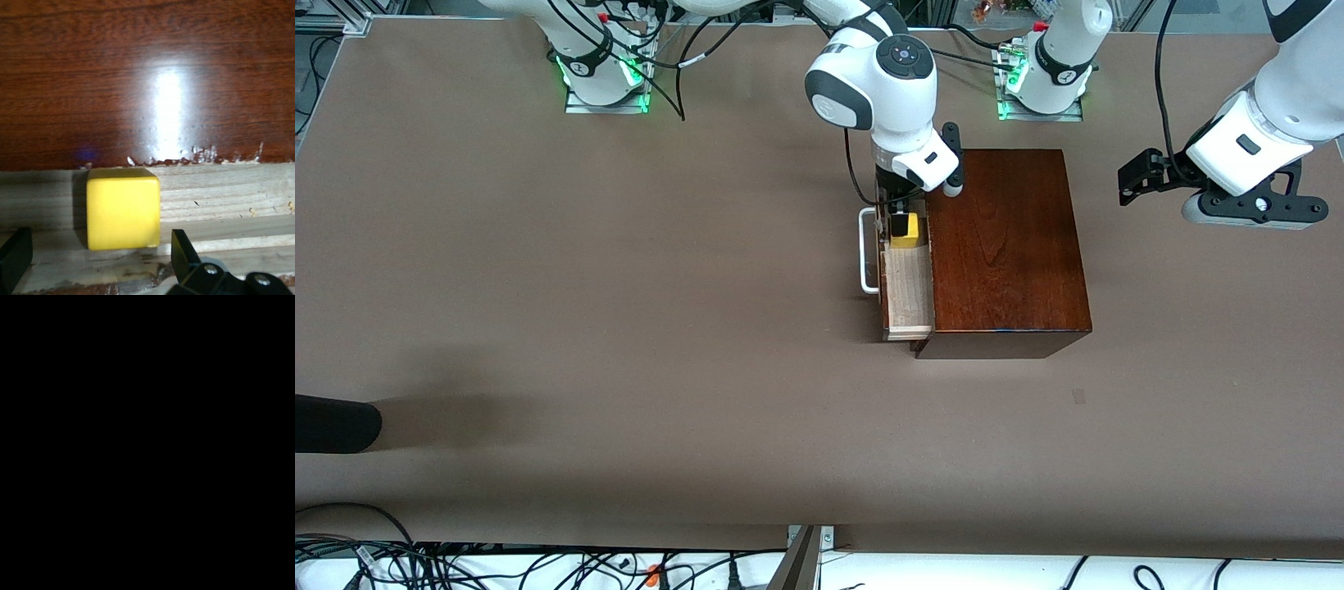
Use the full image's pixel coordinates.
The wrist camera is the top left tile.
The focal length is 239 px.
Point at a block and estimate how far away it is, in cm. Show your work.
Pixel: (123, 209)
Edge pixels: (86, 209), (160, 209)
Size in pixels = 160 − 86 = 74 px
Real size ≈ 5.3 cm
Distance from the camera = focal length × real size / size in pixels = 239 × 5.3 / 74 = 17.1 cm
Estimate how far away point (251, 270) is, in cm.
16.3
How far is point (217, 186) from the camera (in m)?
0.222
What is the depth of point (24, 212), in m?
0.208
